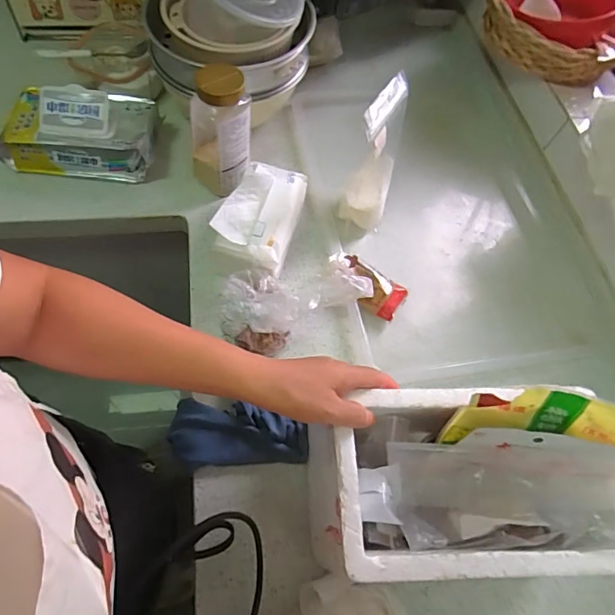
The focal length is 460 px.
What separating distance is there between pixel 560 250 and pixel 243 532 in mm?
643

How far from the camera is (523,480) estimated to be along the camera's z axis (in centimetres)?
43.3

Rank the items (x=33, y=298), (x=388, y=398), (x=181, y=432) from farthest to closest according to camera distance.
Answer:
(x=181, y=432)
(x=388, y=398)
(x=33, y=298)

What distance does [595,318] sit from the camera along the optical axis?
75.3 cm

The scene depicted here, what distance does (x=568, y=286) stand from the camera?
2.565 ft

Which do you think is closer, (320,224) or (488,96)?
(320,224)

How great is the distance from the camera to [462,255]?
734 mm

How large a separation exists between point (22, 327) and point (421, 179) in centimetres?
71.7

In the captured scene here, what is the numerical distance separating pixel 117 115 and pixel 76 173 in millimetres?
113

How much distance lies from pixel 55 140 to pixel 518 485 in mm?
698

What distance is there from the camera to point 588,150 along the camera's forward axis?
2.100 feet

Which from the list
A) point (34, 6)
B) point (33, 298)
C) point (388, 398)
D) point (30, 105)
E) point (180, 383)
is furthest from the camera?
point (34, 6)

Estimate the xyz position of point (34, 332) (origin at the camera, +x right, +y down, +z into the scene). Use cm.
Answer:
(-20.8, 1.8, 33.0)

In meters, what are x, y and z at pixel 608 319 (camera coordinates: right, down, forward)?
(0.439, 0.012, 0.741)

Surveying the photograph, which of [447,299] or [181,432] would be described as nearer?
[181,432]

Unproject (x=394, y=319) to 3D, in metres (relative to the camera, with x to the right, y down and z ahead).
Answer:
(0.118, 0.012, 0.666)

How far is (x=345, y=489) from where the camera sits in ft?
1.332

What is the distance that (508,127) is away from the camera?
0.825 metres

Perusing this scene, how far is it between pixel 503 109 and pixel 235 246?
22.80 inches

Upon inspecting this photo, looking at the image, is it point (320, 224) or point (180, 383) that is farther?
point (320, 224)

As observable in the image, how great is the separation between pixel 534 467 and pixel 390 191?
48.5cm

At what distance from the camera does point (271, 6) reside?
1.950 feet

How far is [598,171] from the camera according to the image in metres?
0.622
